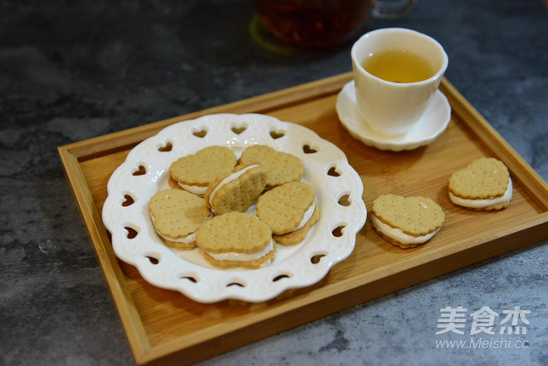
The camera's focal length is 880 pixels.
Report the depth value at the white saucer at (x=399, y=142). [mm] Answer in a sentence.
Measured from the camera, the white saucer at (x=399, y=142) is 757 millimetres away.
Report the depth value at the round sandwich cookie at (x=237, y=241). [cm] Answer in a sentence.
The estimated depth of the round sandwich cookie at (x=237, y=241) from the camera is 65.6 centimetres.
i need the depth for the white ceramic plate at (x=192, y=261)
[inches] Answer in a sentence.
The depth of the white ceramic plate at (x=192, y=261) is 26.3 inches.
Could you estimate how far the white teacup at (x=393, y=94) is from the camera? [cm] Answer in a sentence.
From the viewpoint of this photo, the white teacup at (x=393, y=94) is 72.4 centimetres away.
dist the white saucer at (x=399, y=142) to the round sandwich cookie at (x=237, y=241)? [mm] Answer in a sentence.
The real-world distance between the white saucer at (x=399, y=142) and the round sandwich cookie at (x=237, y=241) is approximately 186 millimetres.
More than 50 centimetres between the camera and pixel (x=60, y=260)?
Yes.
